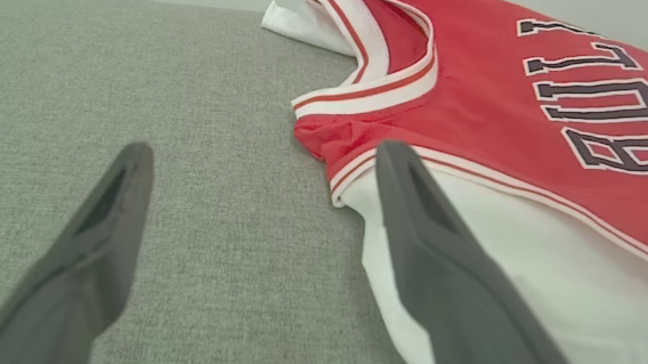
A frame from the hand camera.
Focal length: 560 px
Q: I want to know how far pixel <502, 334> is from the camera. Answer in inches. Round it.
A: 3in, roughly.
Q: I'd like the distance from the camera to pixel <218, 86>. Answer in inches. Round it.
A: It's roughly 12in from the lens.
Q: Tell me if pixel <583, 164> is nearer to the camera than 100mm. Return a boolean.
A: false
